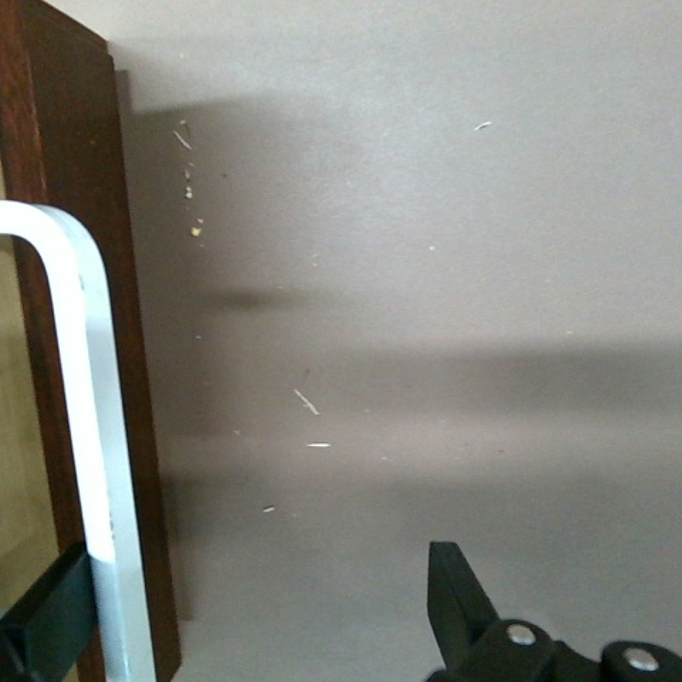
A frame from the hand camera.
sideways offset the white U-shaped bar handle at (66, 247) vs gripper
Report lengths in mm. left by 46
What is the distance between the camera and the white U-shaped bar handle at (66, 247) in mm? 131
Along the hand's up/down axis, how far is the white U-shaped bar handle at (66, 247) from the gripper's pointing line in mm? up by 89
